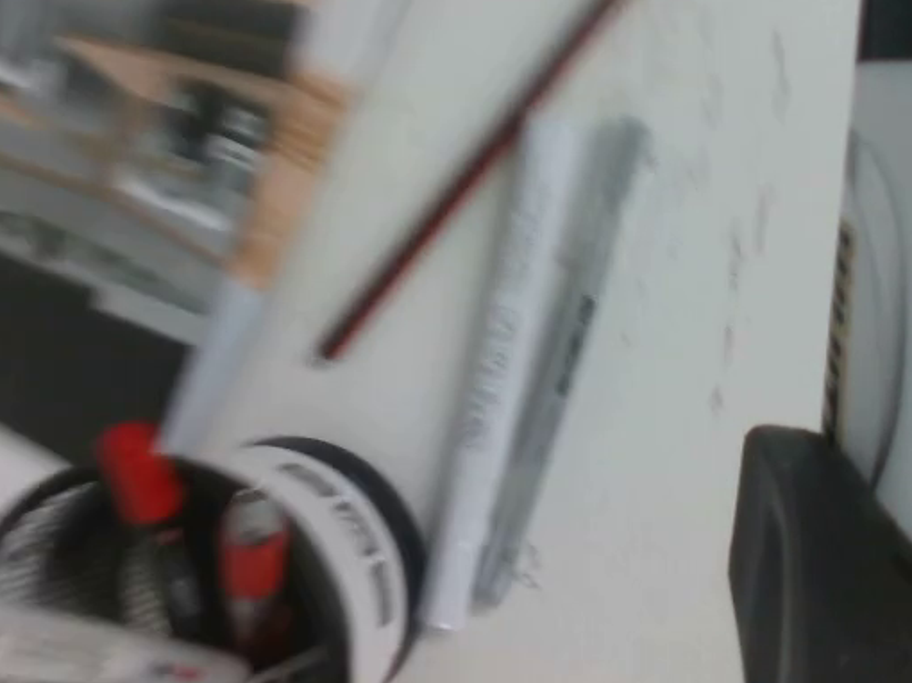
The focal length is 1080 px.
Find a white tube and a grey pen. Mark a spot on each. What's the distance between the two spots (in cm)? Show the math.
White tube: pixel (524, 272), depth ≈ 31.4 cm
Grey pen: pixel (619, 143), depth ≈ 31.4 cm
Difference in the image plane ≈ 4.6 cm
Depth difference = 31.4 - 31.4 = 0.0 cm
Total distance = sqrt(difference in the image plane^2 + depth difference^2) = sqrt(4.6^2 + 0.0^2) = 4.6 cm
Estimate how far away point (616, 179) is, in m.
0.314
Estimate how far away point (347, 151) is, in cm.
33.0
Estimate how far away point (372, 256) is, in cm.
32.9
